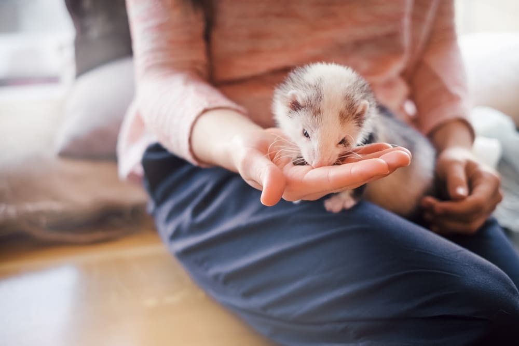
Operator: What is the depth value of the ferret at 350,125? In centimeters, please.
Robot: About 52.9 centimeters.
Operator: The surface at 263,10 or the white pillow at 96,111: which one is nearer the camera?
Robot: The surface at 263,10 is closer to the camera.
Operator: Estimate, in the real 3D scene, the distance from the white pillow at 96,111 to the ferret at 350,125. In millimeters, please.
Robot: It comes to 459 millimeters.
